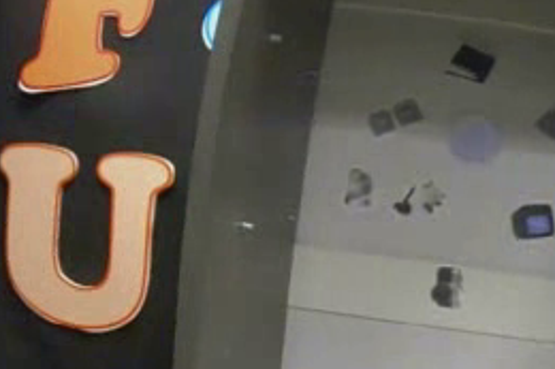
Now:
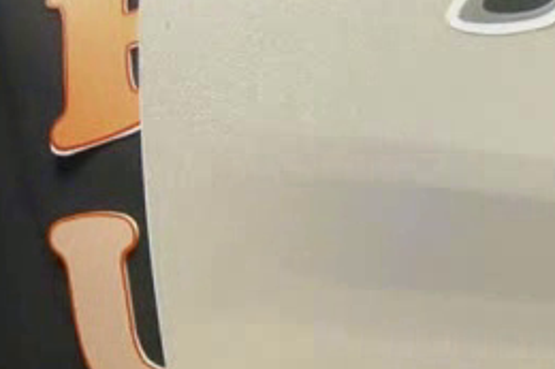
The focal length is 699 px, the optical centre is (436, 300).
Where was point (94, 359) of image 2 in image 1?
[15, 267]
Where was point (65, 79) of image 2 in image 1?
[43, 28]
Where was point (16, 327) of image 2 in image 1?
out of view
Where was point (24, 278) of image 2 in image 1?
out of view
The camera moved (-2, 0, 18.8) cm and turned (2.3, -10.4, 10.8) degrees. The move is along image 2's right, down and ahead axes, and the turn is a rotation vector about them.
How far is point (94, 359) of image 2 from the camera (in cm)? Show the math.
Match in image 1: (15, 267)
Lens distortion: too large to triangulate
Depth by eye ≈ 76.0 cm
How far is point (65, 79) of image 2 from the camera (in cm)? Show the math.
Match in image 1: (43, 28)
Lens distortion: too large to triangulate
Depth by eye ≈ 71.3 cm
